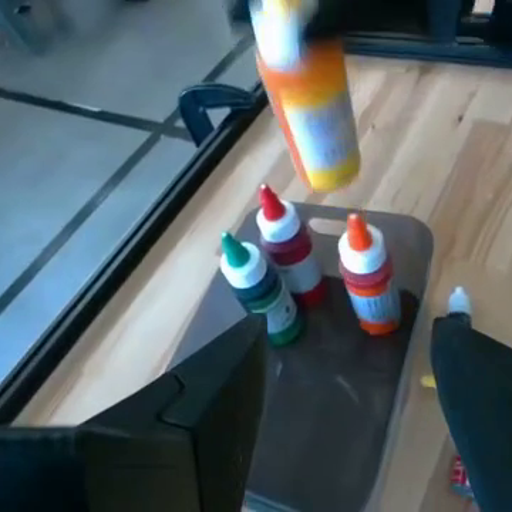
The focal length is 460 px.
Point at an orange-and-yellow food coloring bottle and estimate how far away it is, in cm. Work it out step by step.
Pixel: (306, 100)
Edges: (270, 100), (347, 88)
Span in the image = sqrt((347 - 270)^2 + (100 - 88)^2) = 78 px
Actual span: about 3.2 cm
Depth = focal length * actual span / span in the image = 460 * 3.2 / 78 = 18.9 cm
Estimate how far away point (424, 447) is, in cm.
30.2
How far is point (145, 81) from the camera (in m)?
2.40
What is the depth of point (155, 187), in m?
1.87
